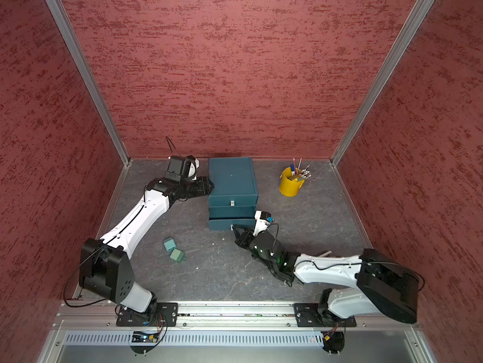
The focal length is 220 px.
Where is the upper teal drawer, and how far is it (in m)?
(220, 200), 0.828 m
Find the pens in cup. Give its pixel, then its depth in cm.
(301, 174), 94.9 cm
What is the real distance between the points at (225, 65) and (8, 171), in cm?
77.6
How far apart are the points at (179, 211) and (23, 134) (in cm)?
60.8
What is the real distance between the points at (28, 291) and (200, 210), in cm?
63.1
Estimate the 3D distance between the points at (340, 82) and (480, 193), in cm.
59.6
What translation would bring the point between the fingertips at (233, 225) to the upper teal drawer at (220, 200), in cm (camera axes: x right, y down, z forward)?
-5.0, -9.4, 0.2
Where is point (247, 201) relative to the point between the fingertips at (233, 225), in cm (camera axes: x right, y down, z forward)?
5.4, -8.9, 1.2
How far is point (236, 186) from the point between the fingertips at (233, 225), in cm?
14.7
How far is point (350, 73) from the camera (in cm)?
89.7
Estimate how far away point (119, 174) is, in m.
1.22
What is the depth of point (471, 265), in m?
0.59
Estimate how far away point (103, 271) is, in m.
0.46
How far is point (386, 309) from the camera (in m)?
0.45
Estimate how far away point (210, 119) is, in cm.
106.2
